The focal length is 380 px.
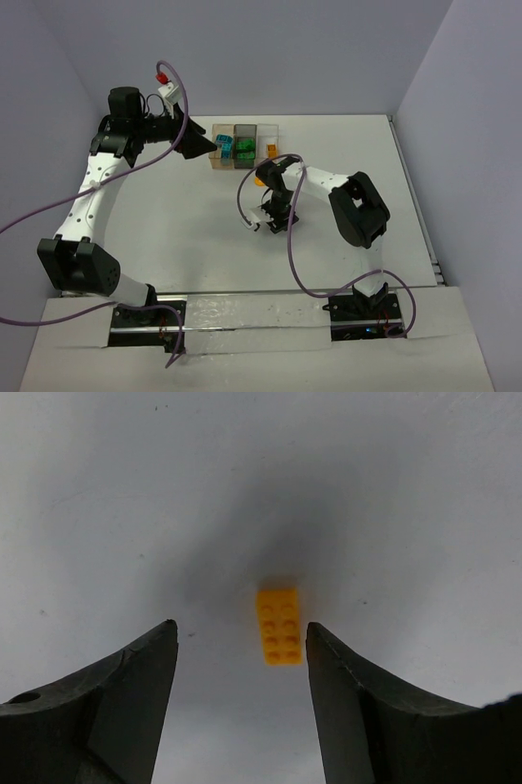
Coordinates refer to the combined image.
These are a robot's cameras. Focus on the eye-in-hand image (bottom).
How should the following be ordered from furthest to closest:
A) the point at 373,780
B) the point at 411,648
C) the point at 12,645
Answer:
1. the point at 12,645
2. the point at 411,648
3. the point at 373,780

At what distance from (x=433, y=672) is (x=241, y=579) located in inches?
3.73

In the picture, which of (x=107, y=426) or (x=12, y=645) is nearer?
(x=107, y=426)

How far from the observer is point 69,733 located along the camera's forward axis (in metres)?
0.064

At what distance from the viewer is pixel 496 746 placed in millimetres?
38

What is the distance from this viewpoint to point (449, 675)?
0.166 metres

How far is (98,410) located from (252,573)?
0.077 metres

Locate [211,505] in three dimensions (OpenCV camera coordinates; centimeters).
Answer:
(-1.8, -2.9, 13.2)

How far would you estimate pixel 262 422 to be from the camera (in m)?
0.115

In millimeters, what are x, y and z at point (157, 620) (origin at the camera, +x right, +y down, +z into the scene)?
(-46, 14, 164)

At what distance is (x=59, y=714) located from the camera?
61 millimetres

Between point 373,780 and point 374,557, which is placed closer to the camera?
point 373,780

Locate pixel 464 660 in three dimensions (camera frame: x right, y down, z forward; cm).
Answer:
(8.7, 3.1, 16.1)

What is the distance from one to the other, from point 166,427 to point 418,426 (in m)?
0.078

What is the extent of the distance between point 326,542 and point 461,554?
48mm

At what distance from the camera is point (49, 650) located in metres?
0.181

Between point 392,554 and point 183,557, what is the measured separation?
3.09 inches

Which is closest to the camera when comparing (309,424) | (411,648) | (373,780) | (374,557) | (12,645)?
(373,780)

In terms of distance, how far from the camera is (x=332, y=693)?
3.88 inches

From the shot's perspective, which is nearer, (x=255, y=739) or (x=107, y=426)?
(x=107, y=426)

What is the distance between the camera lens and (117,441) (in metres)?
0.122

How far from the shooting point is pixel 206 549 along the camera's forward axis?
0.465ft

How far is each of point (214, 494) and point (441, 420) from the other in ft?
0.245
